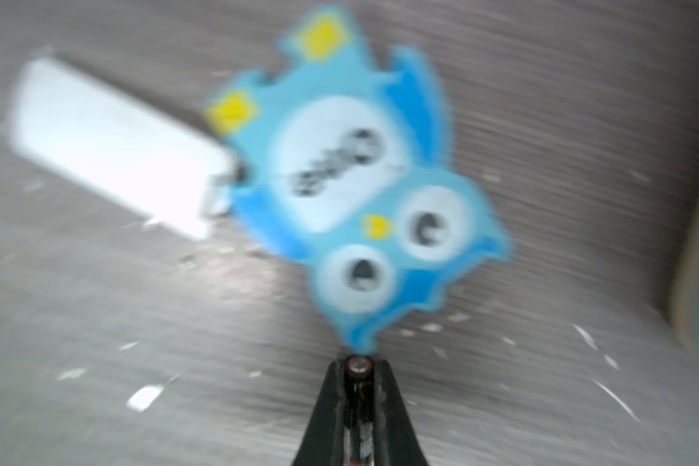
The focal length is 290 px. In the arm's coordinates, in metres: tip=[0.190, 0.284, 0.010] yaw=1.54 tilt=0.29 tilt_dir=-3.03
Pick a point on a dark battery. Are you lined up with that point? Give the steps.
Dark battery: at (360, 390)
Where the gripper would land: (354, 375)
Gap right in the picture ≈ 0.002 m
Gap up in the picture ≈ 0.002 m
Picture right, in the arm's axes = (cos(yaw), sin(yaw)) = (cos(1.54), sin(1.54)) = (0.031, 1.000)
Picture up, in the arm's axes = (-sin(yaw), cos(yaw)) = (-1.000, 0.031)
Move = gap right × picture right + gap up × picture up = 0.002 × (0.031, 1.000) + 0.002 × (-1.000, 0.031) = (-0.002, 0.002) m
New position = tip + move = (0.190, 0.284) + (-0.002, 0.002) = (0.188, 0.286) m
Length of the move = √((-0.002)² + 0.002²) = 0.003 m
Lined up (within 0.02 m)? 0.003 < 0.02, so yes
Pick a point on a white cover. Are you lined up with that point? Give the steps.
White cover: at (112, 148)
Where the gripper would land: (354, 375)
Gap right in the picture ≈ -0.067 m
Gap up in the picture ≈ 0.069 m
Picture right, in the arm's axes = (cos(yaw), sin(yaw)) = (cos(1.54), sin(1.54)) = (0.031, 1.000)
Picture up, in the arm's axes = (-sin(yaw), cos(yaw)) = (-1.000, 0.031)
Move = gap right × picture right + gap up × picture up = -0.067 × (0.031, 1.000) + 0.069 × (-1.000, 0.031) = (-0.071, -0.065) m
New position = tip + move = (0.190, 0.284) + (-0.071, -0.065) = (0.119, 0.219) m
Length of the move = √((-0.071)² + (-0.065)²) = 0.096 m
Lined up (within 0.02 m)? 0.096 ≥ 0.02, so no
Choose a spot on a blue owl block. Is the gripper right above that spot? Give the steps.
Blue owl block: at (357, 183)
Where the gripper would land: (354, 375)
Gap right in the picture ≈ 0.001 m
Gap up in the picture ≈ 0.060 m
Picture right, in the arm's axes = (cos(yaw), sin(yaw)) = (cos(1.54), sin(1.54)) = (0.031, 1.000)
Picture up, in the arm's axes = (-sin(yaw), cos(yaw)) = (-1.000, 0.031)
Move = gap right × picture right + gap up × picture up = 0.001 × (0.031, 1.000) + 0.060 × (-1.000, 0.031) = (-0.060, 0.003) m
New position = tip + move = (0.190, 0.284) + (-0.060, 0.003) = (0.130, 0.287) m
Length of the move = √((-0.060)² + 0.003²) = 0.060 m
Lined up (within 0.02 m)? 0.060 ≥ 0.02, so no
